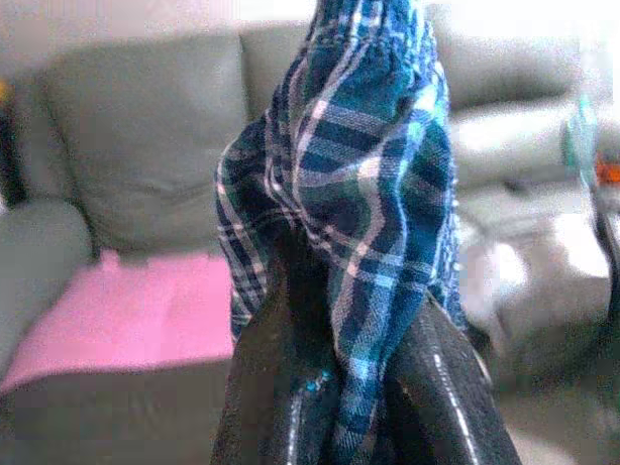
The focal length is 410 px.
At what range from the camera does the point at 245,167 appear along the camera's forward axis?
108 millimetres

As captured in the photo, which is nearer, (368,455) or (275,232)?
(368,455)

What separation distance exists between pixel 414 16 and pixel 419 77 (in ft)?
0.05

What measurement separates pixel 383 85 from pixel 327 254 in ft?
0.10

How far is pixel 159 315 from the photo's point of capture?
844 mm

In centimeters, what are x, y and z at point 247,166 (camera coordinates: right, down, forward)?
(-1.6, -1.7, 10.7)

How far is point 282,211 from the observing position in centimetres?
10.7

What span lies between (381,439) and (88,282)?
1.02 m

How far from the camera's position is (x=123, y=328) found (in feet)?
2.65

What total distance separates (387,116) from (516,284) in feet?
3.10

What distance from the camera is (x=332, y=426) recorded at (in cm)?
5.9

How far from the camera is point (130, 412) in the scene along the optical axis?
768 millimetres

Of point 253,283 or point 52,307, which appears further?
point 52,307

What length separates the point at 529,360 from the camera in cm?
96.4

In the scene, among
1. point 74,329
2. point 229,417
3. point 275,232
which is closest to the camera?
point 229,417

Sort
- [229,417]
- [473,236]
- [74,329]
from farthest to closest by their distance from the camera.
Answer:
1. [473,236]
2. [74,329]
3. [229,417]

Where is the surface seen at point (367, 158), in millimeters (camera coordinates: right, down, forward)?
(9, -12, 65)

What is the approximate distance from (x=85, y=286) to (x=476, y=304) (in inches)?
34.10

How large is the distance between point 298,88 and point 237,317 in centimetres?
7.4

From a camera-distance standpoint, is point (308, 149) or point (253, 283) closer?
point (308, 149)

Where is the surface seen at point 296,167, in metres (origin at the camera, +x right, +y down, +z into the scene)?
(-0.002, -0.012, 0.074)

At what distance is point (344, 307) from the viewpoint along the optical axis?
0.06 metres

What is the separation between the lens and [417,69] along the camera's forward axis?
0.07m
